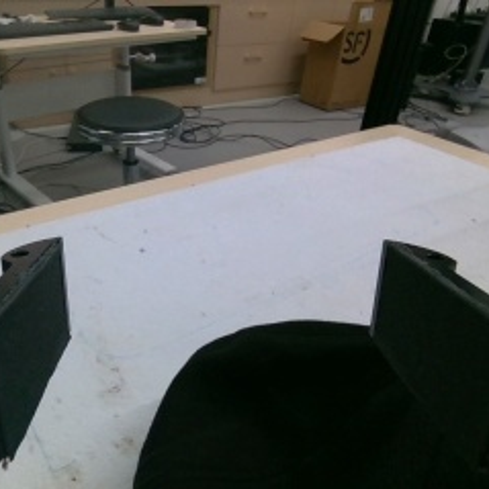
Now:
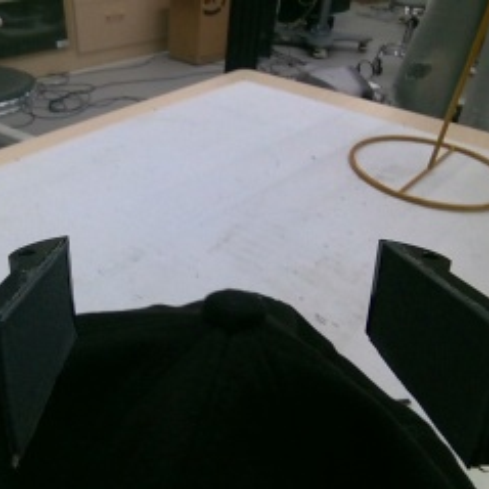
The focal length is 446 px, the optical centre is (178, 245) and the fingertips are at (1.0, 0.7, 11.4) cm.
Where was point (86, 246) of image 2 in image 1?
[260, 269]
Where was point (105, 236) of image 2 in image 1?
[275, 263]
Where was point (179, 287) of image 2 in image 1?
[345, 318]
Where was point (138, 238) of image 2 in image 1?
[305, 270]
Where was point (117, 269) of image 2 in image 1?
[288, 293]
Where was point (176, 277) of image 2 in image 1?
[342, 310]
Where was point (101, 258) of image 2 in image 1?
[273, 282]
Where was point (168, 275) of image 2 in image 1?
[335, 306]
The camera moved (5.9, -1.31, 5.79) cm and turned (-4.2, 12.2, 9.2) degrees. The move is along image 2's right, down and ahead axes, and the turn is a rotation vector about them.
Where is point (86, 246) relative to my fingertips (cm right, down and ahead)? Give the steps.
Same point in image 1: (260, 269)
Lens distortion: small
With the camera's turn undone = (260, 269) rotated by (4.2, -12.2, -9.2) degrees = (165, 231)
Disparity in x = 165 - 86 = 79 px
Pixels from centre = 165 - 178 = -13 px
Depth = (focal length * move right - pixels from centre * move ahead) / disparity = (446 * 5.9 - (-13) * 5.79) / 79 = (2631.4 - (-75.27)) / 79 = 2706.67 / 79 = 34.3 cm
Right of the camera = (x - centre x) * depth / focal length = (86 - 178) * 34.3 / 446 = -7.1 cm
Down from the camera = (y - centre y) * depth / focal length = (246 - 245) * 34.3 / 446 = 0.1 cm
Offset = (right, down, depth) - fingertips = (-7.1, 0.1, 34.3) - (1.0, 0.7, 11.4) = (-8.1, -0.6, 22.9) cm
If I closed now, would that point be between the fingertips? no
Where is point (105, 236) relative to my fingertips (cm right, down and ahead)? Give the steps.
Same point in image 1: (275, 263)
Lens distortion: small
With the camera's turn undone = (275, 263) rotated by (4.2, -12.2, -9.2) degrees = (178, 222)
Disparity in x = 178 - 105 = 73 px
Pixels from centre = 178 - 178 = 0 px
Depth = (focal length * move right - pixels from centre * move ahead) / disparity = (446 * 5.9 - 0 * 5.79) / 73 = (2631.4 - 0) / 73 = 2631.4 / 73 = 36.0 cm
Right of the camera = (x - centre x) * depth / focal length = (105 - 178) * 36.0 / 446 = -5.9 cm
Down from the camera = (y - centre y) * depth / focal length = (236 - 245) * 36.0 / 446 = -0.7 cm
Offset = (right, down, depth) - fingertips = (-5.9, -0.7, 36.0) - (1.0, 0.7, 11.4) = (-6.9, -1.4, 24.6) cm
If I closed now, would that point be between the fingertips? no
